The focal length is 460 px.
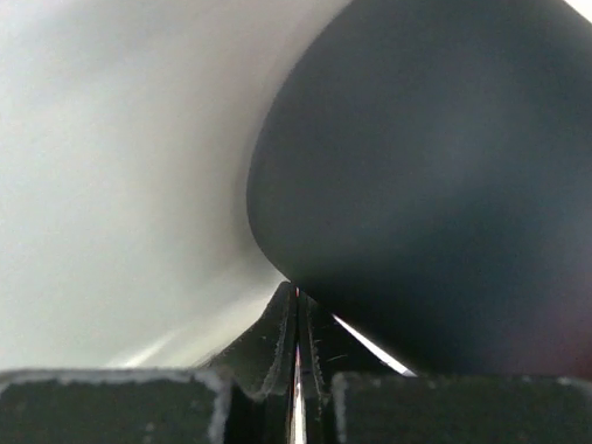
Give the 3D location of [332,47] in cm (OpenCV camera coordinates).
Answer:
(0.7, -3.5, 9.3)

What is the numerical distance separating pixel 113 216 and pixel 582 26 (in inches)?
3.94

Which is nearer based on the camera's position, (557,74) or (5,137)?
(5,137)

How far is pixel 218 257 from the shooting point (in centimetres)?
11.5

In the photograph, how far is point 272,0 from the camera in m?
0.074

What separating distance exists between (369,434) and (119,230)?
0.070m

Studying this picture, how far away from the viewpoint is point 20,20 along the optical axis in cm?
5.5

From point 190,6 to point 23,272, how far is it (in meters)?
0.053

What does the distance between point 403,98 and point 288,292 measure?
0.062m

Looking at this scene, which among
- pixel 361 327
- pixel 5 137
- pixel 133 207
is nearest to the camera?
pixel 5 137

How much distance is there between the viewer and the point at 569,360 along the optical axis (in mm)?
86

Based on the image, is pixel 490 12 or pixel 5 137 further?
pixel 490 12

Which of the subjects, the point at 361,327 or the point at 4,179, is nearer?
the point at 4,179

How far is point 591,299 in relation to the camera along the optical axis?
8.4 centimetres

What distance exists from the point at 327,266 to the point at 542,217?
0.046 metres

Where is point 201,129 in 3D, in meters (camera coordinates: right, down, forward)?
(-0.017, -0.017, 0.083)

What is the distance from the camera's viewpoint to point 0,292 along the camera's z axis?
0.079 metres

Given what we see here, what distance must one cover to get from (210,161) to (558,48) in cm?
7.1

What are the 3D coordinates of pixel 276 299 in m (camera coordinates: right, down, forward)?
(-0.005, 0.021, 0.121)

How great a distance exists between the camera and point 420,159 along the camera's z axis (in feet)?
0.302

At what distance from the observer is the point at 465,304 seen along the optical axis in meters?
0.092

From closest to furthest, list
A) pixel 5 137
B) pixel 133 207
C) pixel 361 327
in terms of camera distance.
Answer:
pixel 5 137 < pixel 133 207 < pixel 361 327

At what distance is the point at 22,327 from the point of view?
87mm
